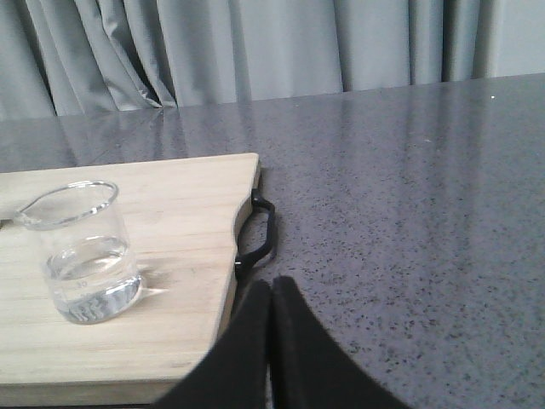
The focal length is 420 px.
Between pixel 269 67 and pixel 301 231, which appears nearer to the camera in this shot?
pixel 301 231

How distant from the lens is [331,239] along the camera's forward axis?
294 mm

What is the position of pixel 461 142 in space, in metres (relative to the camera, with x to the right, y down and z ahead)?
(0.193, -0.055, 0.437)

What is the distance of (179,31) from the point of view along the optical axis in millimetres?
686

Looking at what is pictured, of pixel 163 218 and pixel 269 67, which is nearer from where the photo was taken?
pixel 163 218

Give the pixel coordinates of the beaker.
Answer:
[82, 252]

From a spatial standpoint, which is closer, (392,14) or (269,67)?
(392,14)

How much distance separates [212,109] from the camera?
2.279 ft

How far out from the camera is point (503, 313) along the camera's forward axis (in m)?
0.214

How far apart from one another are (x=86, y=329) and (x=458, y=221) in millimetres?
246

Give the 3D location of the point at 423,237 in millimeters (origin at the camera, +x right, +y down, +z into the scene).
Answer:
(101, 28, 285)

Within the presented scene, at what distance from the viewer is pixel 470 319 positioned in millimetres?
213

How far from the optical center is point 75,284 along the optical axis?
0.204 metres

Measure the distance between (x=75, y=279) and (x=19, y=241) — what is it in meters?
0.136

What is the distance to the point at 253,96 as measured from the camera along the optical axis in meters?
0.753

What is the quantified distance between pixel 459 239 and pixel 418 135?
0.222m

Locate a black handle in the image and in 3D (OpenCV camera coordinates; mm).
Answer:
[257, 231], at (-14, 27, 316)

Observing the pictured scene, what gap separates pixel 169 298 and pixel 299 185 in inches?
7.49

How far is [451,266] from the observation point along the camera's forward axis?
0.830 feet
